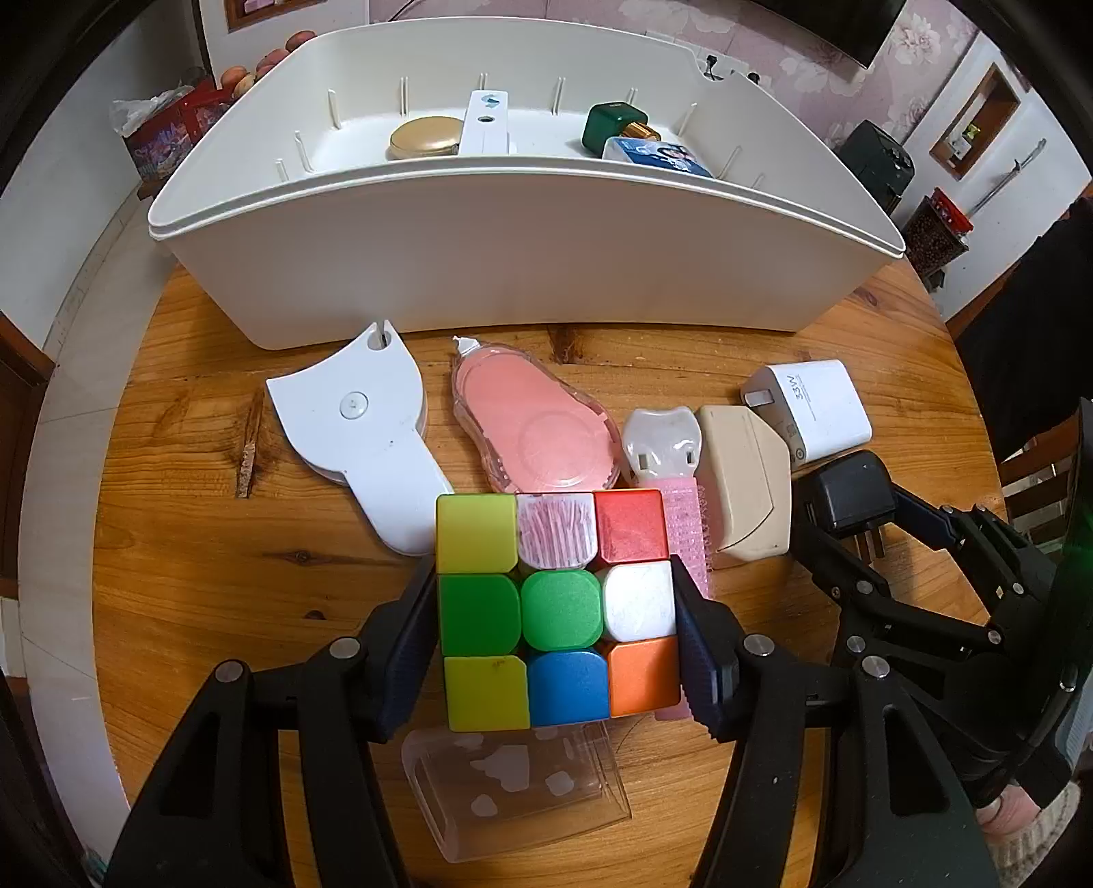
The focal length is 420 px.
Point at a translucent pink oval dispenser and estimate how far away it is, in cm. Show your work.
Position in the image: (537, 427)
Endpoints: (454, 415), (608, 415)
Size in pixels = 608 − 454 = 154 px
Physical size ≈ 5.4 cm
Distance from the camera = focal length × physical size / size in pixels = 420 × 5.4 / 154 = 14.7 cm
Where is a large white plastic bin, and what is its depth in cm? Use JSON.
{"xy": [520, 253], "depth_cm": 12.6}
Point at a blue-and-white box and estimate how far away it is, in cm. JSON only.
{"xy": [656, 158], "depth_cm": 18.9}
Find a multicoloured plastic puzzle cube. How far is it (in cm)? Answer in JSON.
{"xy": [555, 608], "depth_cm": 8.7}
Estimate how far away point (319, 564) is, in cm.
12.9
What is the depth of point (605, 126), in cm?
20.9
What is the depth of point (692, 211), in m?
0.11
